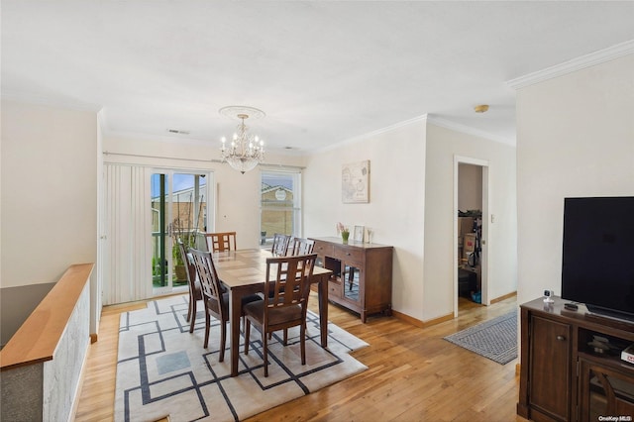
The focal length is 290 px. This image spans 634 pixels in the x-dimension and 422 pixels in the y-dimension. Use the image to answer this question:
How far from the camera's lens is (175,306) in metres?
4.11

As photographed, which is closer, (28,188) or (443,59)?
(443,59)

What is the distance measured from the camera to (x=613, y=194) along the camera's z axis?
2.00 m

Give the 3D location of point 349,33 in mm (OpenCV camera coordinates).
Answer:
(199, -1098, 1821)

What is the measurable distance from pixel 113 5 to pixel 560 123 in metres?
3.06

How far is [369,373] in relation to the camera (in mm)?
2496

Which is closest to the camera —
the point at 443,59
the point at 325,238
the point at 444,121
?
the point at 443,59

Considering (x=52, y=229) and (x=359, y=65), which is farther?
(x=52, y=229)

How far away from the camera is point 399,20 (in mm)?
1685

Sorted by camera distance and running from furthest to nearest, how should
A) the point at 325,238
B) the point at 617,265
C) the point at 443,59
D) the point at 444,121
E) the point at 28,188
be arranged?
the point at 325,238 > the point at 444,121 > the point at 28,188 > the point at 443,59 > the point at 617,265

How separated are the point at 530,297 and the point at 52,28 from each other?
12.7 feet

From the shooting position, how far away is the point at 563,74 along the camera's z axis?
7.36ft

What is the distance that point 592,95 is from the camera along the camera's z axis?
2109mm

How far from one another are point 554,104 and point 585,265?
126cm

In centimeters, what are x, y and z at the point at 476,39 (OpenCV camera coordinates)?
(101, -109, 187)

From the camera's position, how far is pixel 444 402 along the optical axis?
214cm

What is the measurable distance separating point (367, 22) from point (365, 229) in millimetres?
2991

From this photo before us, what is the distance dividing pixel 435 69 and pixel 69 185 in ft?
12.0

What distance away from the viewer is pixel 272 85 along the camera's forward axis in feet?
8.58

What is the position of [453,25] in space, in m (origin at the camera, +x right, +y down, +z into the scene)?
(0.80, -1.09, 1.73)

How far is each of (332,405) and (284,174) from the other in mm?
4469

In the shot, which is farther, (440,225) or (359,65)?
(440,225)

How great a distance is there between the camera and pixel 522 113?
248 cm
